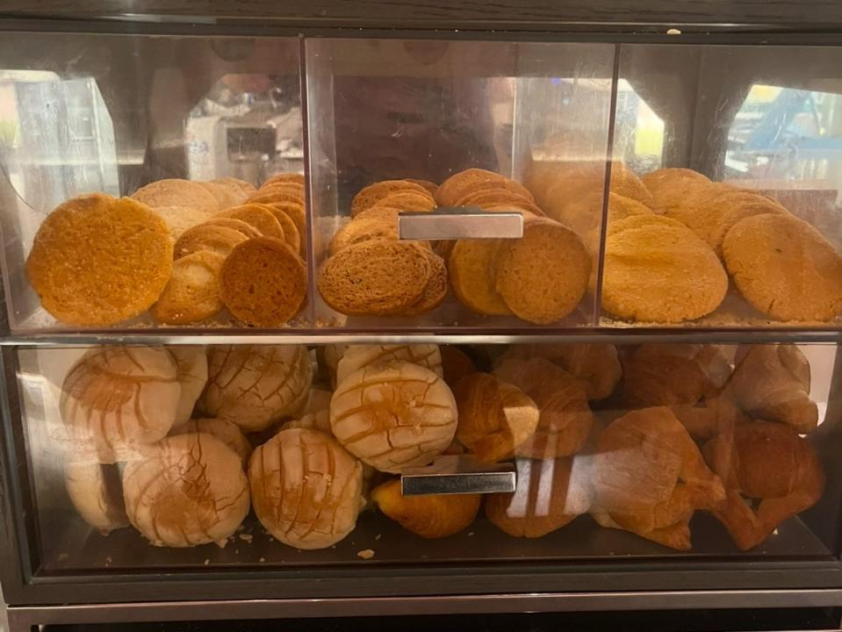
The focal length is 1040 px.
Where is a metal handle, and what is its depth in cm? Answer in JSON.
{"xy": [460, 224], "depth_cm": 86.4}
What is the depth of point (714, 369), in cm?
100.9
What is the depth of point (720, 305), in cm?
94.0
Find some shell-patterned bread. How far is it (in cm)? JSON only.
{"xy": [393, 415], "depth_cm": 94.9}
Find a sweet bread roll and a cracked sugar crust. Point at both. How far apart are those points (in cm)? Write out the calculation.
Sweet bread roll: at (651, 478), depth ≈ 98.8 cm
Cracked sugar crust: at (186, 491), depth ≈ 95.4 cm
Difference in the image plane ≈ 43.4 cm
Depth difference = 98.8 − 95.4 = 3.4 cm
Straight-line distance = √(difference in the image plane² + depth difference²) = √(43.4² + 3.4²) = 43.5 cm
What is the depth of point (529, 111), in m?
0.960
